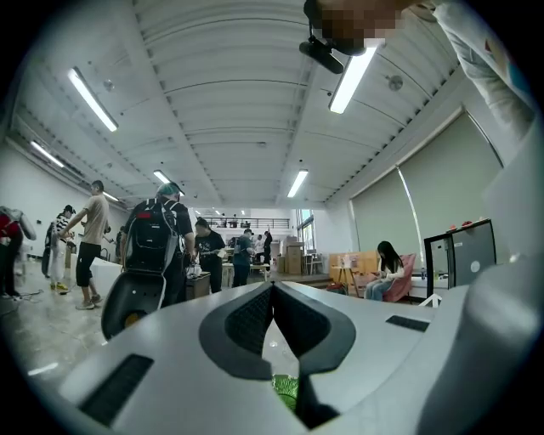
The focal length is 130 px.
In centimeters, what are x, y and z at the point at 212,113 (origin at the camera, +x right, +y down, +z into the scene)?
(-84.5, -154.1, 145.4)

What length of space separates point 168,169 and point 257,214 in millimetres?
3252

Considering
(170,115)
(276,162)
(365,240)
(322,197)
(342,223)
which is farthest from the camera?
(322,197)

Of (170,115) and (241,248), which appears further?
(241,248)

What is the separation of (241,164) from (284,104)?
1526 millimetres

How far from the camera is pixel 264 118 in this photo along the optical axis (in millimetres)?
1622

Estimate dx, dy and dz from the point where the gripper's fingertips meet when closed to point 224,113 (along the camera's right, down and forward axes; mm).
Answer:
(-678, -1587, 1374)

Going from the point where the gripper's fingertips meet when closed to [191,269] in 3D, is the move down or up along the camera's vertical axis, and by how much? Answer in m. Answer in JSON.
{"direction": "down", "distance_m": 0.514}

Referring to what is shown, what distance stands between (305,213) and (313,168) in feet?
7.297

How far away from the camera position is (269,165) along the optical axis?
8.835 feet

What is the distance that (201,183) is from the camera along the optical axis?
10.541 ft

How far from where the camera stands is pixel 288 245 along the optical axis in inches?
189.64

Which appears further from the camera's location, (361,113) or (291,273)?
(291,273)

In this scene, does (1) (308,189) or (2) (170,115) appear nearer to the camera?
(2) (170,115)

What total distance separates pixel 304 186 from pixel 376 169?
1911 millimetres

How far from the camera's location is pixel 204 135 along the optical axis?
1810 millimetres

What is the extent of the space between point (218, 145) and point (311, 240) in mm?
4334

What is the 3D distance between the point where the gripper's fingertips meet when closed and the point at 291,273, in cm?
501.6

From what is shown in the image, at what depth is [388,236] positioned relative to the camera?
7.695 feet

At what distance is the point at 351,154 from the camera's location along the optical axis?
226.3cm

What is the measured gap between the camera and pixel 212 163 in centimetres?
252.9

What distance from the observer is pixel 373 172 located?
2402 mm

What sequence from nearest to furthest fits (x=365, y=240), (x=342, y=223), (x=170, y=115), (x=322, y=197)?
1. (x=170, y=115)
2. (x=365, y=240)
3. (x=342, y=223)
4. (x=322, y=197)

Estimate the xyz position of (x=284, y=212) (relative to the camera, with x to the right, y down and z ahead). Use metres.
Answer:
(0.513, -0.267, 5.072)

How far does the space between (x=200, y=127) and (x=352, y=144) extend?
2.712 metres

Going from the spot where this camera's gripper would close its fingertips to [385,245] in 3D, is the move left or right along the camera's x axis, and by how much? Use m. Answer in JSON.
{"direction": "right", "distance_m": 1.776}

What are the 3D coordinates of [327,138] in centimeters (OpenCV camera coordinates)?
(98.7, -143.4, 193.3)
